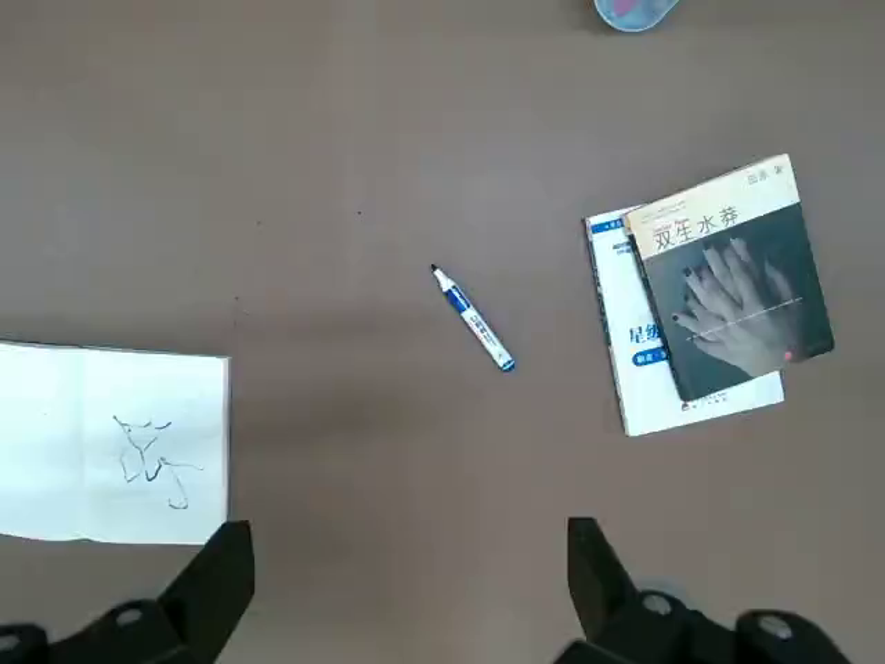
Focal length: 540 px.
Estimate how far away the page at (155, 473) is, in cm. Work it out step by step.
Real span ≈ 20.6 cm
Endpoints: (155, 354), (155, 542)
Apparent span = 542 − 354 = 188 px
Distance from the camera = focal length × real span / apparent span = 540 × 20.6 / 188 = 59.2 cm
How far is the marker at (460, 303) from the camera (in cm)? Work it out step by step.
Real span ≈ 13.5 cm
Endpoints: (431, 265), (510, 368)
Apparent span = √((510 − 431)² + (368 − 265)²) = 130 px
Distance from the camera = focal length × real span / apparent span = 540 × 13.5 / 130 = 56.1 cm
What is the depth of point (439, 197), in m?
0.544
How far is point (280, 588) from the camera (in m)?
0.601
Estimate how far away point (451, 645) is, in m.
0.616
